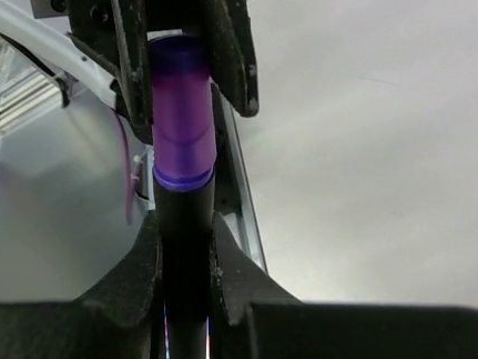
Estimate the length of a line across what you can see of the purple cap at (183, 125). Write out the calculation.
Physical size: about 3.5 cm
Edges: (179, 35), (186, 191)
Size in pixels = sqrt((186 - 179)^2 + (191 - 35)^2) = 156 px
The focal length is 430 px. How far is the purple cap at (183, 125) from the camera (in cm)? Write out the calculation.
Depth = focal length * physical size / size in pixels = 430 * 3.5 / 156 = 9.6 cm
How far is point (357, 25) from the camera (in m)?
0.507
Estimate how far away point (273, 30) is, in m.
0.583
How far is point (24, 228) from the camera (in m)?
0.646
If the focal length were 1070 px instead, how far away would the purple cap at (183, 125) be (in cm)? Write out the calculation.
Depth = focal length * physical size / size in pixels = 1070 * 3.5 / 156 = 24.0 cm
